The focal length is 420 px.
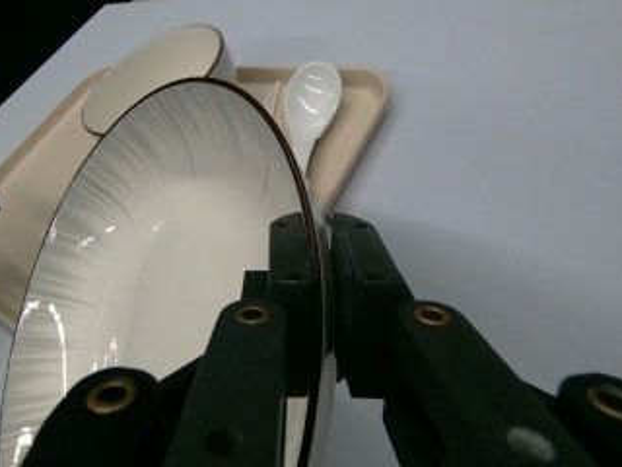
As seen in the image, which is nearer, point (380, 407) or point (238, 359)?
point (238, 359)

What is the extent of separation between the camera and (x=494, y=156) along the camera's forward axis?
23.9cm

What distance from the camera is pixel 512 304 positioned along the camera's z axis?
7.51 inches

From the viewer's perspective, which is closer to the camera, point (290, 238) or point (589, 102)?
point (290, 238)

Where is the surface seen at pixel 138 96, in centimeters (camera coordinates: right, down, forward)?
(-13.8, -11.0, 32.8)

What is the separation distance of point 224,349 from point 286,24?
1.309 ft

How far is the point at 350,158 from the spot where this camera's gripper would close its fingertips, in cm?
15.8

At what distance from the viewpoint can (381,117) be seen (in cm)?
28.3

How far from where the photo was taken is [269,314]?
7.2cm

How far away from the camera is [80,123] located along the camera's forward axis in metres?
0.426

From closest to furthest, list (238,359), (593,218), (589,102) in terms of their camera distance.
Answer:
1. (238,359)
2. (593,218)
3. (589,102)

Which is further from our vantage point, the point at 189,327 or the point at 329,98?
the point at 329,98

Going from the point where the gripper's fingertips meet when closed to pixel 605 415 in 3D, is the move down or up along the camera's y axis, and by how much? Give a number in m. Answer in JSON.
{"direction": "down", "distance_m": 0.017}

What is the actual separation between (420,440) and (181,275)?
0.484 ft

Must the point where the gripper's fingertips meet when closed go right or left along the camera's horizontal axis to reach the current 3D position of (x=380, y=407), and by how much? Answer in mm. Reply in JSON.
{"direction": "right", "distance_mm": 29}

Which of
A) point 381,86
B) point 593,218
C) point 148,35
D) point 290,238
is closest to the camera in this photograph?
point 290,238

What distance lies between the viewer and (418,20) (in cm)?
33.1

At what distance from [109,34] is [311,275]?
604 millimetres

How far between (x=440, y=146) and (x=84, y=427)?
24.2 centimetres

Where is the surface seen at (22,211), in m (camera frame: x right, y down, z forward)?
(-0.266, -0.020, 0.369)

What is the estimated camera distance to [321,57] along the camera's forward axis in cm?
34.7

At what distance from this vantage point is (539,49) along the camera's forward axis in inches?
10.75

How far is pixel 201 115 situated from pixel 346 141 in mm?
128

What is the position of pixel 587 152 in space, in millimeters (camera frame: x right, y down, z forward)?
(139, -41, 222)

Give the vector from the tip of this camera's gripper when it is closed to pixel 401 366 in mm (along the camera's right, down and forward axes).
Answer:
(14, 16, -40)

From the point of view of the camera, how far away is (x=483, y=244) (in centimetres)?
21.2

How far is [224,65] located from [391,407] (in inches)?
10.06
